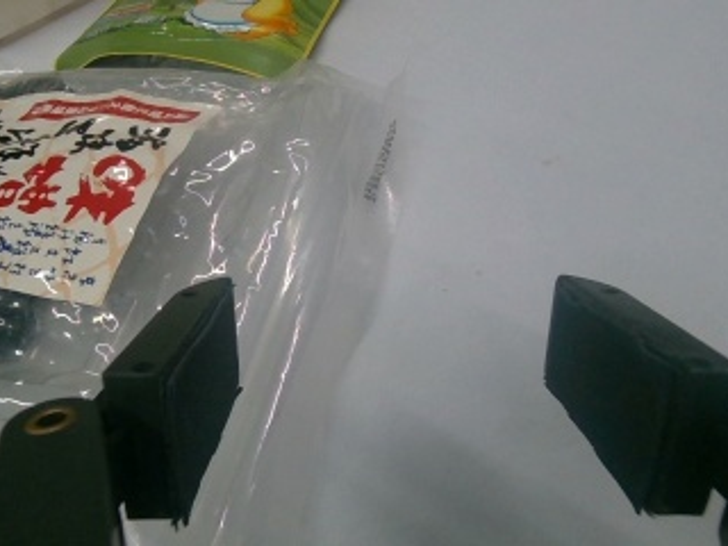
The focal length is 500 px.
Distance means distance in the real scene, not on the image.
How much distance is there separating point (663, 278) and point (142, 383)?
15.2cm

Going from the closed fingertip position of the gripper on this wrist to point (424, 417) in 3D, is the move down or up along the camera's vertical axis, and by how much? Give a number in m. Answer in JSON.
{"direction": "down", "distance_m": 0.032}

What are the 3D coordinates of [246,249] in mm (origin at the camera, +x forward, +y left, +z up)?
(168, 40, 8)

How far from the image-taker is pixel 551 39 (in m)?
0.24

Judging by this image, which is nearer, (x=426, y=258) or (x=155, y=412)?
(x=155, y=412)

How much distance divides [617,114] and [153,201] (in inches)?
7.19

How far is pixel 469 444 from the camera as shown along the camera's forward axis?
0.13 m

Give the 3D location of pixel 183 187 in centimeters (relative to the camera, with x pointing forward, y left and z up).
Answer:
(16.4, 6.1, 2.9)

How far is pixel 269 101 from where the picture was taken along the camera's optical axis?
207mm

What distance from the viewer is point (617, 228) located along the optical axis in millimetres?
168

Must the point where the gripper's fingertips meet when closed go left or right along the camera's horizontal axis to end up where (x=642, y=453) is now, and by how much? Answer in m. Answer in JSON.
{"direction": "right", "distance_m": 0.035}

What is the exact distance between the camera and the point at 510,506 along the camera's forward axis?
0.12 metres

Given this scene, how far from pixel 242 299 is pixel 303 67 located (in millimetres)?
136

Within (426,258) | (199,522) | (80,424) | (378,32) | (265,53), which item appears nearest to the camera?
(80,424)

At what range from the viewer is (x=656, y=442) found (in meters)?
0.07

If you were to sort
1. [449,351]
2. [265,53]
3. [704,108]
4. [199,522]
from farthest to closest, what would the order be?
[265,53]
[704,108]
[449,351]
[199,522]

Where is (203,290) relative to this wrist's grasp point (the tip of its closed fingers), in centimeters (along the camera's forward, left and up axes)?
(-2.1, 3.6, 0.3)

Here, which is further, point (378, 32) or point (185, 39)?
point (378, 32)

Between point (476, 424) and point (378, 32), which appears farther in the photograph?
point (378, 32)

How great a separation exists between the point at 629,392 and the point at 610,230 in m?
0.11

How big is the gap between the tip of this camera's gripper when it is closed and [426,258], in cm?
5.8

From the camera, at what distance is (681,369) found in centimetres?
6.6

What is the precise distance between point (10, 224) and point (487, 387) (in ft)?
0.51

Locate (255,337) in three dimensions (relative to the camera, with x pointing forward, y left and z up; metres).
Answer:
(0.154, 0.034, -0.020)

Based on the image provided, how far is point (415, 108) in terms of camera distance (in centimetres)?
22.0

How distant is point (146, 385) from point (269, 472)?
0.07 m

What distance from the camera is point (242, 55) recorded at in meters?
0.23
